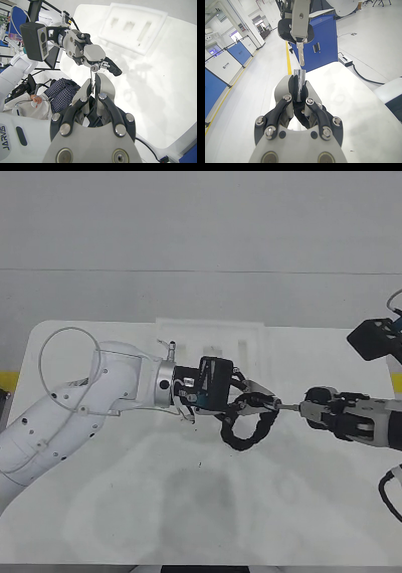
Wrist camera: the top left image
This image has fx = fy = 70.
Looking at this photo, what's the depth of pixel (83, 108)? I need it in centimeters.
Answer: 7.9
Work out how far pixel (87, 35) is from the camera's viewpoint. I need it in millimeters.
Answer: 170
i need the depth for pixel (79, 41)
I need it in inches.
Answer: 6.7
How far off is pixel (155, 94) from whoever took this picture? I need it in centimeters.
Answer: 35.3
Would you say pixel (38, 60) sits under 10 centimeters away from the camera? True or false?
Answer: False
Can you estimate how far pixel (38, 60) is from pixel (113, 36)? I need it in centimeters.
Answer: 40.3
